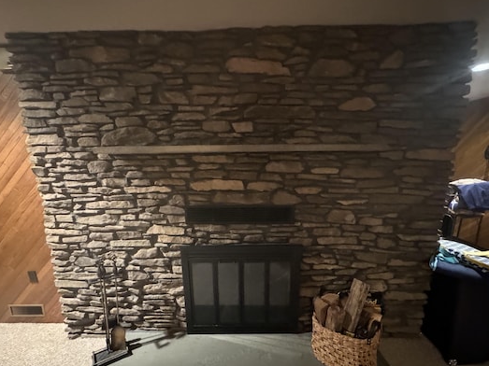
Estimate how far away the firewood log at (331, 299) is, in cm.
222.5
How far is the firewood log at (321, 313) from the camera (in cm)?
215.6
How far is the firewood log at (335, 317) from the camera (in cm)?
208.8
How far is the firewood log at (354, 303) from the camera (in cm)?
205.7
